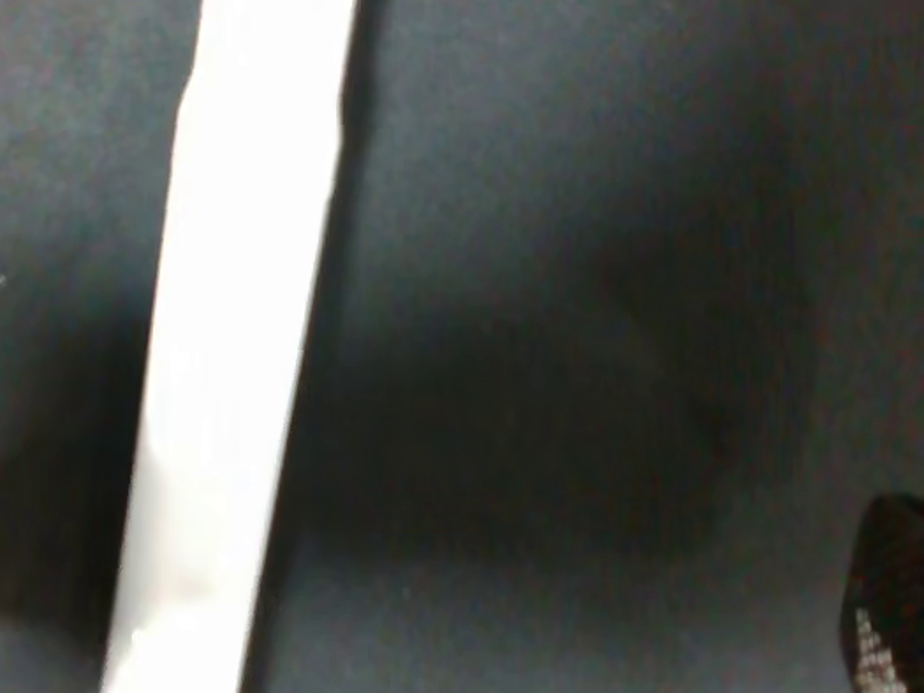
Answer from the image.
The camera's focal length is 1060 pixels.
- tool-frame move to the pen: left 2 cm, up 3 cm, forward 0 cm
